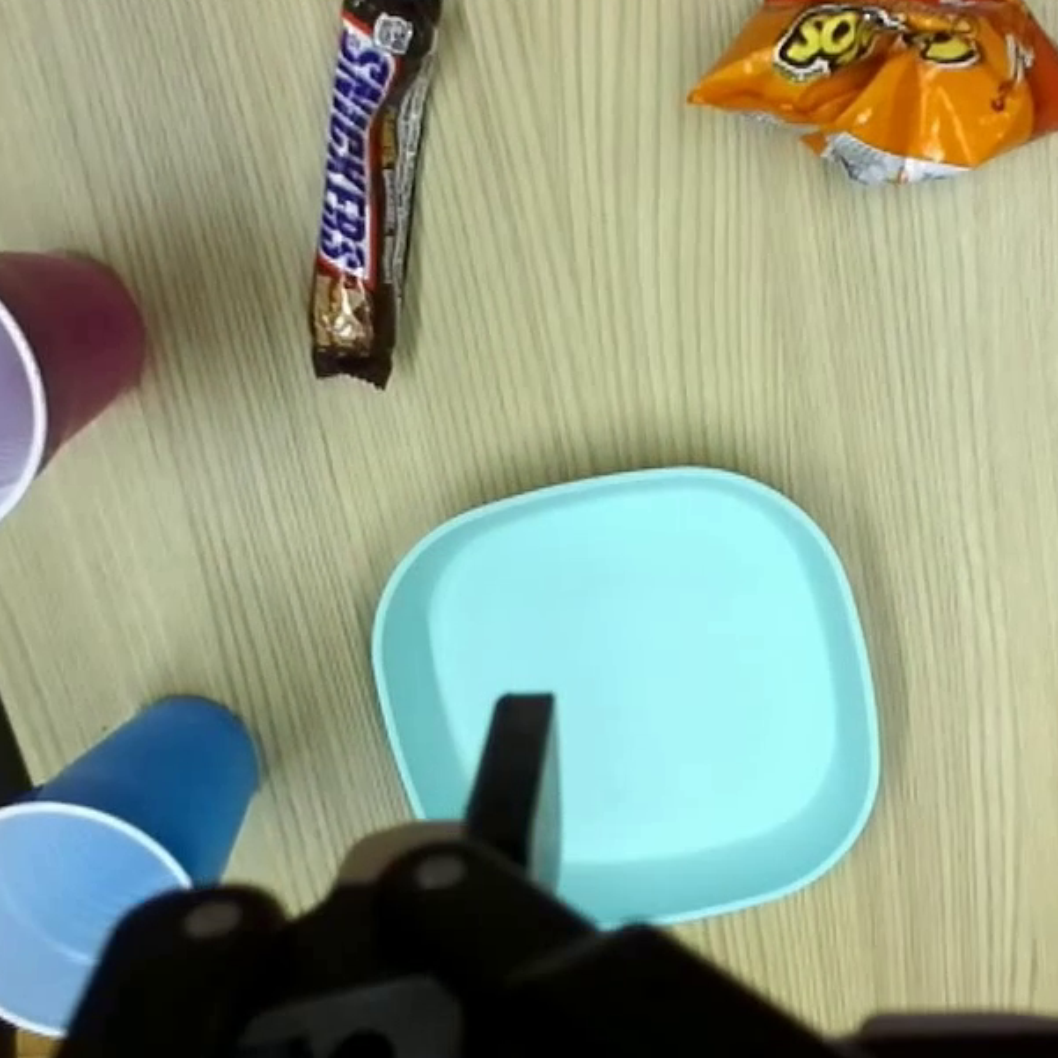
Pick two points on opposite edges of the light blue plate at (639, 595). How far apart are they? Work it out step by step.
Real span ≈ 18.9 cm
Opposite edges: (393, 748), (864, 653)
Span in the image = √((864 - 393)² + (748 - 653)²) = 480 px
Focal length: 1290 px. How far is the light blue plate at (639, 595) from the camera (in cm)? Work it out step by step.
Depth = focal length · real span / span in the image = 1290 · 18.9 / 480 = 50.8 cm
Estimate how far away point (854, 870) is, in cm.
54.8
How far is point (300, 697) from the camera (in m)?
0.528
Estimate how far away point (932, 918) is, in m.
0.555
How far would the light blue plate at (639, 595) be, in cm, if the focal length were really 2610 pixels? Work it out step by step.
Depth = focal length · real span / span in the image = 2610 · 18.9 / 480 = 102.8 cm
